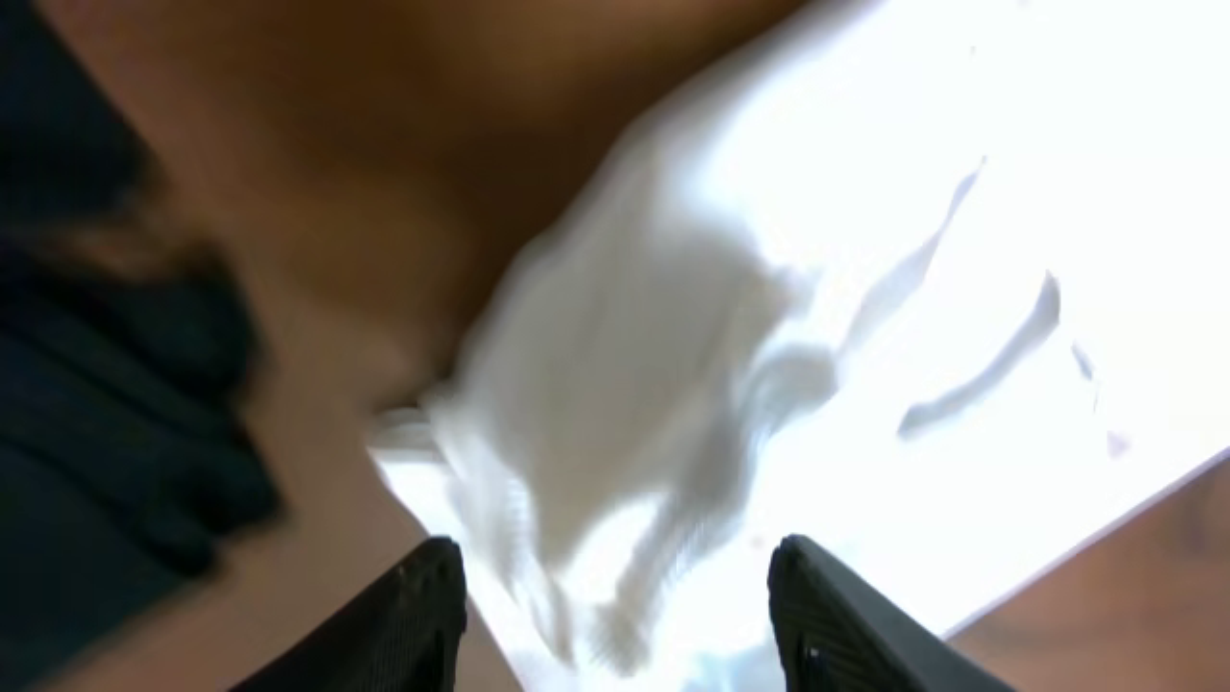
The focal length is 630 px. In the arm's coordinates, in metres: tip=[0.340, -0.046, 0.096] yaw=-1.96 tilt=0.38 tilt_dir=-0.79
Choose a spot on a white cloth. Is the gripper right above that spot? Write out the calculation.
White cloth: at (758, 298)
Going straight down, the gripper lands at: (569, 429)
Error right in the picture ~ 0.055 m
Error up in the picture ~ 0.039 m
Picture right, in the arm's axes = (cos(yaw), sin(yaw)) = (cos(-1.96), sin(-1.96)) = (-0.379, -0.925)
Picture up, in the arm's axes = (-sin(yaw), cos(yaw)) = (0.925, -0.379)
Move = error right * picture right + error up * picture up = 0.055 * (-0.379, -0.925) + 0.039 * (0.925, -0.379) = (0.015, -0.066) m
Goal = tip + move = (0.340, -0.046) + (0.015, -0.066) = (0.355, -0.112) m
Length of the move = sqrt(0.015**2 + (-0.066)**2) = 0.068 m
Lined up (within 0.02 m)? 0.068 >= 0.02, so no
